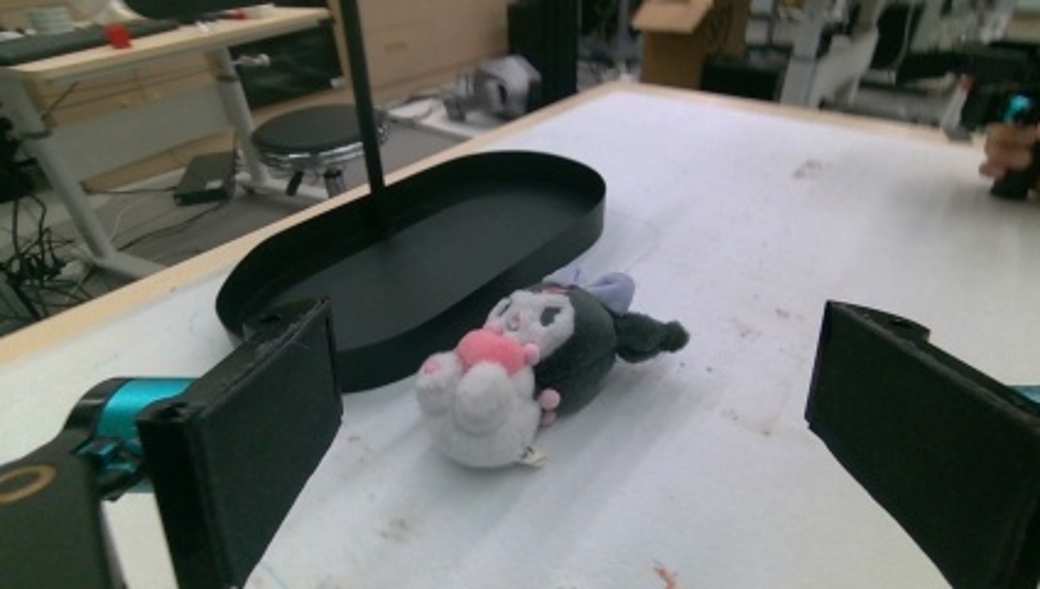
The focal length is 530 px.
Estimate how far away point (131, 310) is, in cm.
35.0
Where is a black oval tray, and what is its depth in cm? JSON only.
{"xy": [423, 251], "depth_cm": 39.3}
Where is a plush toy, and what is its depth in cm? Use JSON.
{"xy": [521, 374], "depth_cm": 22.6}
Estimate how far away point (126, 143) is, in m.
1.557
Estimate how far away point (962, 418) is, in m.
0.066
